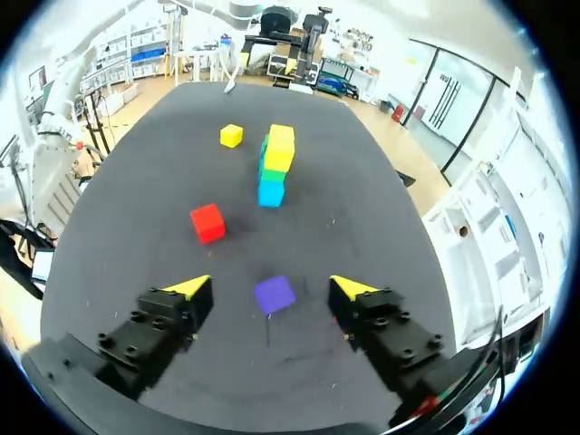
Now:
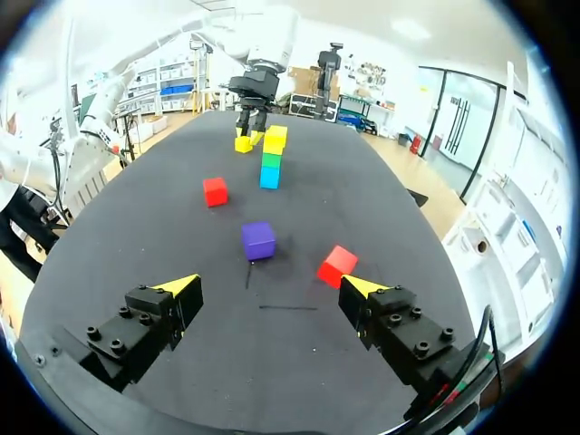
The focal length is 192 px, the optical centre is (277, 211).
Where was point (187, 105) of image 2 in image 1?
[159, 70]
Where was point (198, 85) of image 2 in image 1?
[171, 48]
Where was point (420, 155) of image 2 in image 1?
[402, 124]
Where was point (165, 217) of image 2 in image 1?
[153, 262]
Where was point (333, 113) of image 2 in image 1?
[314, 76]
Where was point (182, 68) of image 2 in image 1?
[154, 32]
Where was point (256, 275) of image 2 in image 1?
[275, 330]
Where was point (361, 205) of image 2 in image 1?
[367, 220]
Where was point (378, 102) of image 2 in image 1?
[362, 68]
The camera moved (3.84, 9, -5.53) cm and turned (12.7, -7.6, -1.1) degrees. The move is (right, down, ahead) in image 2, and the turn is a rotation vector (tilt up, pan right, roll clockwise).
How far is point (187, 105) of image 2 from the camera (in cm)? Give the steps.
Same point in image 1: (159, 70)
Lens distortion: too large to triangulate
Depth: about 372.1 cm
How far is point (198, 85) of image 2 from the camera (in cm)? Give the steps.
Same point in image 1: (171, 48)
Lens distortion: too large to triangulate
Depth: about 334.4 cm
